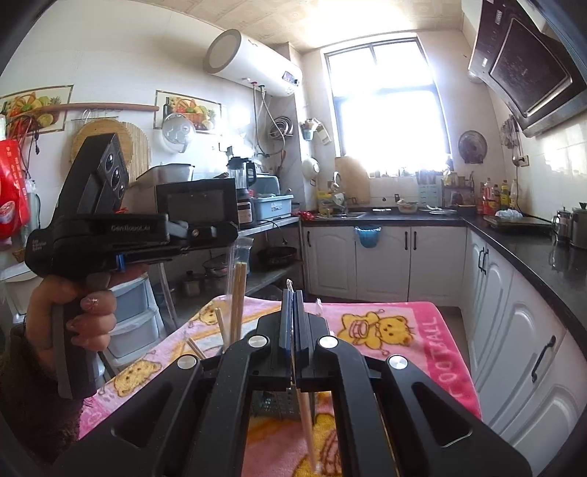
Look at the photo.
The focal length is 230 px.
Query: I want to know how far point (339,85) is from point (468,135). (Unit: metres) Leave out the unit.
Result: 1.44
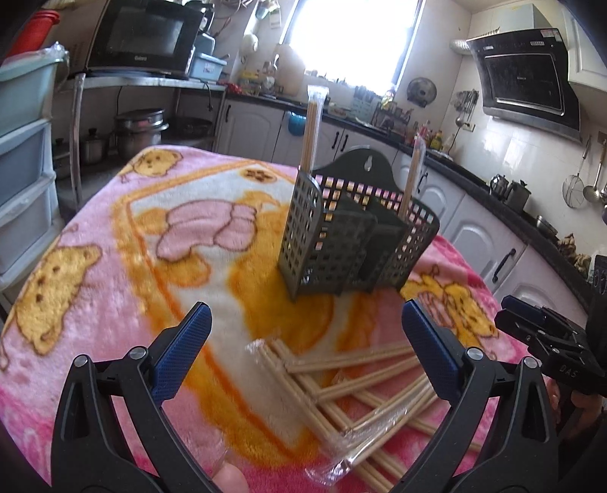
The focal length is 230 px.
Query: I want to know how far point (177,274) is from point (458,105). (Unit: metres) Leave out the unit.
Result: 2.34
